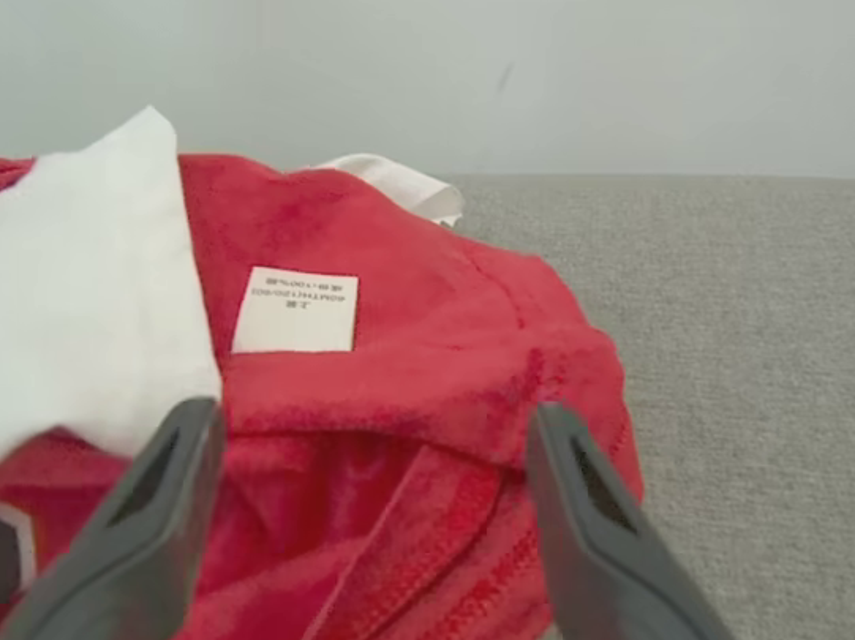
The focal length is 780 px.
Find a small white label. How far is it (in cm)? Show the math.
Location: (297, 315)
Opposite edges: (240, 309), (353, 320)
Size in the image = √((353 - 240)² + (320 - 309)²) = 114 px
True size ≈ 2.5 cm
Distance = focal length × true size / size in the image = 780 × 2.5 / 114 = 17.1 cm
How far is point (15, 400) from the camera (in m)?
0.123
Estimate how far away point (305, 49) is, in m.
0.541
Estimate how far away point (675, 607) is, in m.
0.074
